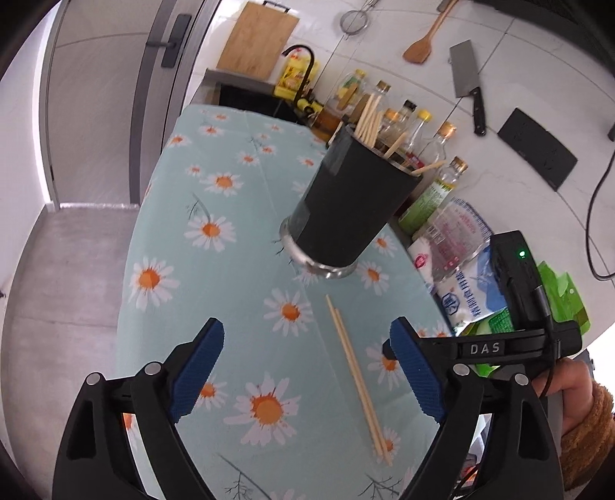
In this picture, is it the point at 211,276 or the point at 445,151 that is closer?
the point at 211,276

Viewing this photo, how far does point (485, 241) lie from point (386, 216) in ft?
0.669

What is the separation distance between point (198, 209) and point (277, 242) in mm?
112

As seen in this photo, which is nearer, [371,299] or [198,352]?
[198,352]

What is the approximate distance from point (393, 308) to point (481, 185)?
1.085ft

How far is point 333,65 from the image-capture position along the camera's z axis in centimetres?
84.0

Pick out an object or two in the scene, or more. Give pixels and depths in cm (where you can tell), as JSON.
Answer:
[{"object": "dark sink", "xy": [249, 97], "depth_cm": 86.8}, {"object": "tiled wall", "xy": [496, 57]}, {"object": "daisy-print cloth", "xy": [216, 230], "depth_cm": 27.0}, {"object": "cutting board", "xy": [257, 38]}, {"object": "hanging cleaver", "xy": [466, 78]}]

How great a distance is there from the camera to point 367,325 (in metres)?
0.278

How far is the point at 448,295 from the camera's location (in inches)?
14.39

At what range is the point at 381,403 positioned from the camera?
21.4 cm

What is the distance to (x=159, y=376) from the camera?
0.063 m

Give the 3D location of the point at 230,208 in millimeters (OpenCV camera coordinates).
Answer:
(-107, -66, 304)

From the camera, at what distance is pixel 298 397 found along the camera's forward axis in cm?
18.7

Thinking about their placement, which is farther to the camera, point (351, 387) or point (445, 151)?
point (445, 151)

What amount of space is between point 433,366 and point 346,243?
209 mm

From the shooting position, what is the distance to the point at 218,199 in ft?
1.002

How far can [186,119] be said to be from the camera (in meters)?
0.427

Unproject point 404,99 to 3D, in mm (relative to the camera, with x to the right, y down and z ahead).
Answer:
(276, -457, 536)
